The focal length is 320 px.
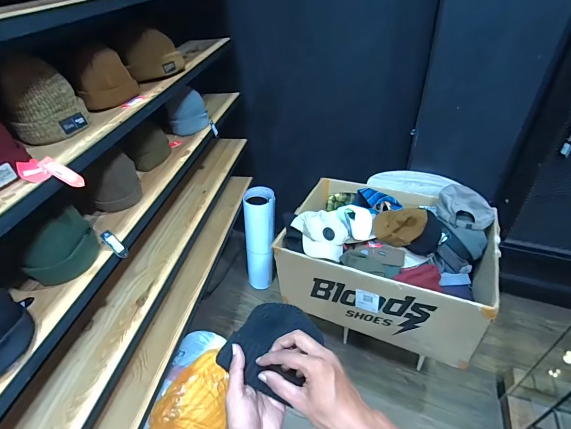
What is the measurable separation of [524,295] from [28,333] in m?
2.019

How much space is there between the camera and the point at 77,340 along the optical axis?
797 millimetres

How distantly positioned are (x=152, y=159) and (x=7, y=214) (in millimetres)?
516

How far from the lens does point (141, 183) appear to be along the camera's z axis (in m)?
0.901

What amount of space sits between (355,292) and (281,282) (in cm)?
30.5

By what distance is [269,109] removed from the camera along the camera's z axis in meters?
1.637

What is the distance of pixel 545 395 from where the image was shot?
1.213m

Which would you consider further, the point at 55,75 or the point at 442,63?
the point at 442,63

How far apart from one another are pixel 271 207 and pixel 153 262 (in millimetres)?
696

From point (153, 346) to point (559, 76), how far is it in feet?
5.363

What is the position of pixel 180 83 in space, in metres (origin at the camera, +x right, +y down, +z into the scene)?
(-0.315, -0.390, 0.953)

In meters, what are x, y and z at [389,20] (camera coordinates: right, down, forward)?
(0.400, -0.747, 1.226)

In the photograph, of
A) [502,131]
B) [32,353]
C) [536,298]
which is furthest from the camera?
[536,298]

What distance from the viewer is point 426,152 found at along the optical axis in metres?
1.396

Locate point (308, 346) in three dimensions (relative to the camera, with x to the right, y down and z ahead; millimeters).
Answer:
(30, 175, 421)

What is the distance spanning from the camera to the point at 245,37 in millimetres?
1455

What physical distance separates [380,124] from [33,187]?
4.339 ft

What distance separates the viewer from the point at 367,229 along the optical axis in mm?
1149

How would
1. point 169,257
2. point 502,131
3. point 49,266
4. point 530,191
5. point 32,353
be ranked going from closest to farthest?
point 32,353
point 49,266
point 169,257
point 502,131
point 530,191

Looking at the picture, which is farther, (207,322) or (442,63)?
(207,322)

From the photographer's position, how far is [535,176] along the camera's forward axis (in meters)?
1.328

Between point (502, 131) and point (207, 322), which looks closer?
point (502, 131)

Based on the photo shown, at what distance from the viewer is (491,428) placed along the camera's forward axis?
4.232 feet
